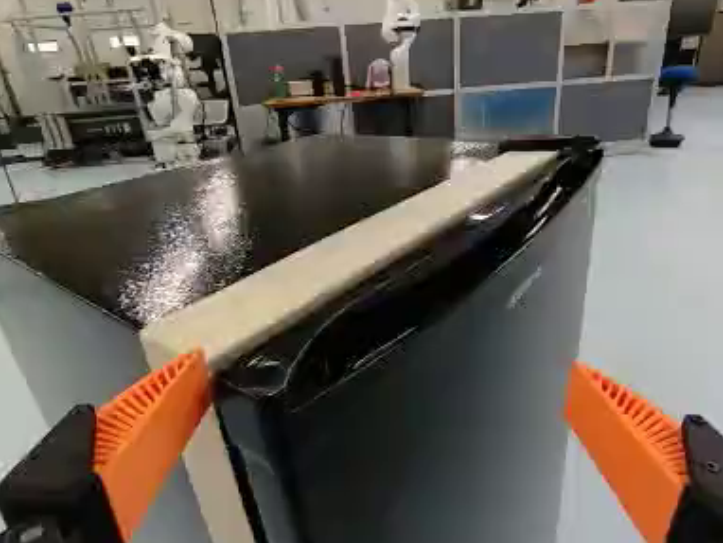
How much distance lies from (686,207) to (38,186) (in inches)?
223.15

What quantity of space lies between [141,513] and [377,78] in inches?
135.03

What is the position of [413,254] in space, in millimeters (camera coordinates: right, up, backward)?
(32, 10, -272)

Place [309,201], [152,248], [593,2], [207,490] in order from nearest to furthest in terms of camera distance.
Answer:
[207,490] → [152,248] → [309,201] → [593,2]

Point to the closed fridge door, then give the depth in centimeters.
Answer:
(423, 456), 25.8 centimeters

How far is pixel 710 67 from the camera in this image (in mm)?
7612

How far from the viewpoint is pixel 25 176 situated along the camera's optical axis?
5317 millimetres

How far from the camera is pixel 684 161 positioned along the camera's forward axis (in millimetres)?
3471

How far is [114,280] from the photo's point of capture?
26.3 centimetres

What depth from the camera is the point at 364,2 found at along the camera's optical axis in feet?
24.708

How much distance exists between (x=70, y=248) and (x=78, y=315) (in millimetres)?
82

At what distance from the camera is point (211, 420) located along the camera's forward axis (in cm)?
19.8

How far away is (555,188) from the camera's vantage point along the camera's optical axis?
0.397m

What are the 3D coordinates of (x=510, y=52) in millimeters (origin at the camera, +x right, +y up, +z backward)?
(1193, 1749, -3502)

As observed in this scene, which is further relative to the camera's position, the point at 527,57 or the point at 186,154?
the point at 527,57

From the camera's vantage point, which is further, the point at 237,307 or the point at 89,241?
the point at 89,241

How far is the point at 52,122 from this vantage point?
208.71 inches

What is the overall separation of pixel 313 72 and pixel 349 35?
0.380m
